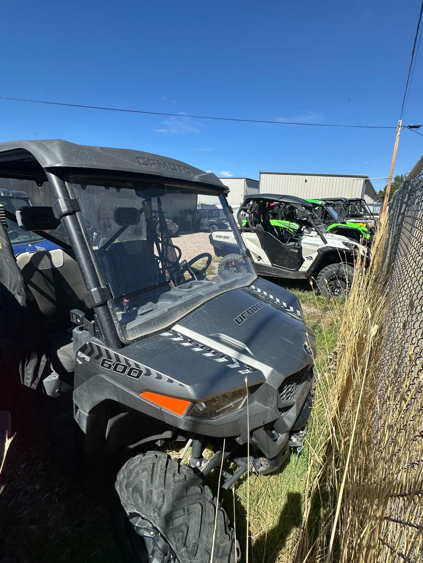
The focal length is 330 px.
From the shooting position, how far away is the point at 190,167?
2.38 meters

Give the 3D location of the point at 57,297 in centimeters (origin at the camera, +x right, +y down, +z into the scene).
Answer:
(-134, 14, 279)

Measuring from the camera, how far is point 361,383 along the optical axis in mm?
2016

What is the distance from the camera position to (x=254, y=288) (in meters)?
2.56

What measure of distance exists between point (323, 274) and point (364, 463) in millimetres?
4791

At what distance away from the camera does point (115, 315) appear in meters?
1.62

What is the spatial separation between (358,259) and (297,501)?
2.22 metres

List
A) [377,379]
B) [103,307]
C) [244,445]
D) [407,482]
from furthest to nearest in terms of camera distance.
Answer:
[377,379] > [244,445] > [103,307] > [407,482]

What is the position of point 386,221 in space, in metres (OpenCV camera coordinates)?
(3.53, -1.22, 6.64)

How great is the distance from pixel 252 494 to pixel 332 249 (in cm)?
468

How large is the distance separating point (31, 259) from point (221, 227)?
1.64 m

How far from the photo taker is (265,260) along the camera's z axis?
672cm

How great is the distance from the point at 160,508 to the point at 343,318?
2499 millimetres

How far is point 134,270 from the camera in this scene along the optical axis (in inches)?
76.2

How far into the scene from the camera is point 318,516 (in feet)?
6.46

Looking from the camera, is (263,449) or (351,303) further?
(351,303)

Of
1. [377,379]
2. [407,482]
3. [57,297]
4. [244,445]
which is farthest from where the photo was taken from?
[57,297]

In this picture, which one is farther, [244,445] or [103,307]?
[244,445]

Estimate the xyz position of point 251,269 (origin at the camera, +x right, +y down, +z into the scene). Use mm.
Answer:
(337, -108, 2760)

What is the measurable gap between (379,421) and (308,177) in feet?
89.6

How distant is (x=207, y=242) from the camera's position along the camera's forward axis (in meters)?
2.53

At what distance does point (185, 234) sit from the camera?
7.66ft

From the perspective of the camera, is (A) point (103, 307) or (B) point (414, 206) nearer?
(A) point (103, 307)
